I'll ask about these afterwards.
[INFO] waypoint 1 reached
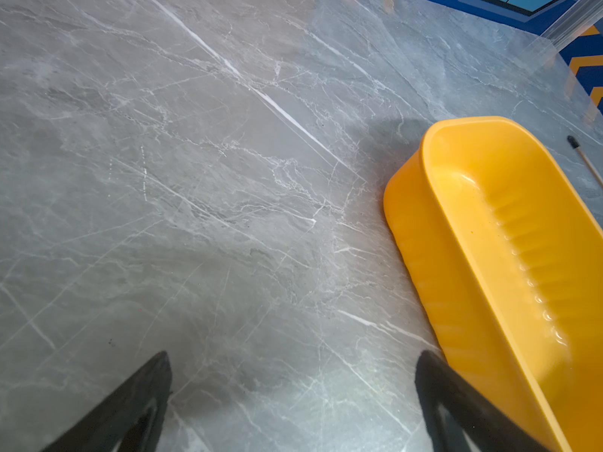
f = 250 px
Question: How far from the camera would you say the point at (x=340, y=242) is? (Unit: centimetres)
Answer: The point at (x=340, y=242) is at a depth of 20.6 cm.

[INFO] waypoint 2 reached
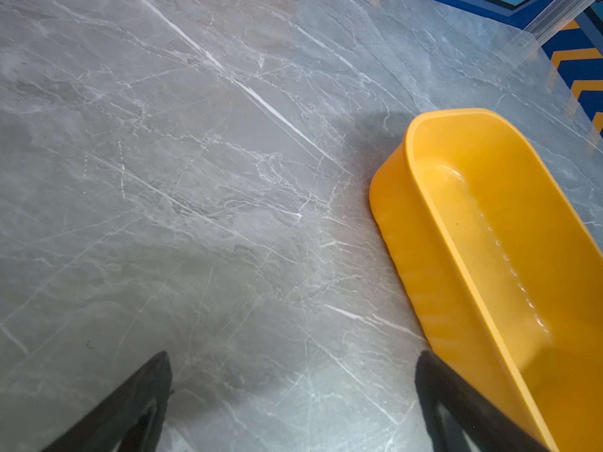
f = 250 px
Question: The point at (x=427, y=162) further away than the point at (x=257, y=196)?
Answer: yep

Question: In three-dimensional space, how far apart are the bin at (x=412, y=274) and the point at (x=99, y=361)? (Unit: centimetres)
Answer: distance from the bin at (x=412, y=274) to the point at (x=99, y=361) is roughly 20.2 cm

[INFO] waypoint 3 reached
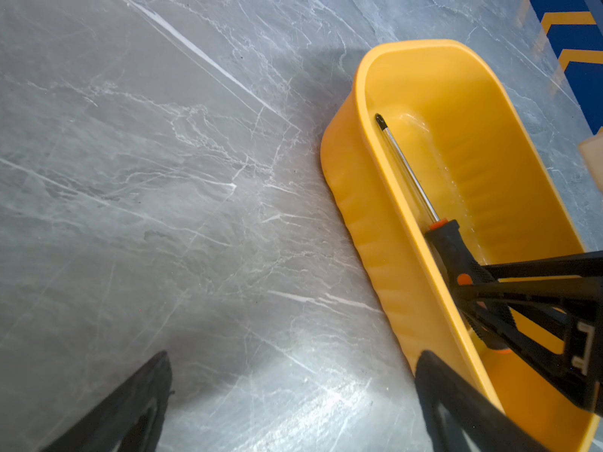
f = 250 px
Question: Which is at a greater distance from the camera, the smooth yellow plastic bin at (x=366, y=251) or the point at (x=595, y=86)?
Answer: Seen from the camera, of the smooth yellow plastic bin at (x=366, y=251) and the point at (x=595, y=86) the further one is the point at (x=595, y=86).

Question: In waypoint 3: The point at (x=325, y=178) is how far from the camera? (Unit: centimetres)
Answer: From where the picture was taken, the point at (x=325, y=178) is about 18.8 cm away.

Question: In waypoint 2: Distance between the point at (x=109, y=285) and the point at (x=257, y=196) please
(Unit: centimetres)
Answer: Taking depth into account, the point at (x=109, y=285) and the point at (x=257, y=196) are 10.7 cm apart.

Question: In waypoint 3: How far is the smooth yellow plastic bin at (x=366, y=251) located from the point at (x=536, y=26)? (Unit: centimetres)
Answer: The segment joining the smooth yellow plastic bin at (x=366, y=251) and the point at (x=536, y=26) has a length of 62.4 cm.

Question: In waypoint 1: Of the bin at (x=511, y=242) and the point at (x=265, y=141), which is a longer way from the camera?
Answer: Of the bin at (x=511, y=242) and the point at (x=265, y=141), the more remote from the camera is the bin at (x=511, y=242).

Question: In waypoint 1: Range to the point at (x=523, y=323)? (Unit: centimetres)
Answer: The distance between the camera and the point at (x=523, y=323) comes out to 24.0 cm.

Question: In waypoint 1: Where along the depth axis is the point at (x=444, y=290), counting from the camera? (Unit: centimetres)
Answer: The distance between the camera and the point at (x=444, y=290) comes out to 17.9 cm.

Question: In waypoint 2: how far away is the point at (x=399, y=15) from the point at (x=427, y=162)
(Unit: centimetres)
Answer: From the point at (x=427, y=162) to the point at (x=399, y=15) it is 26.2 cm.

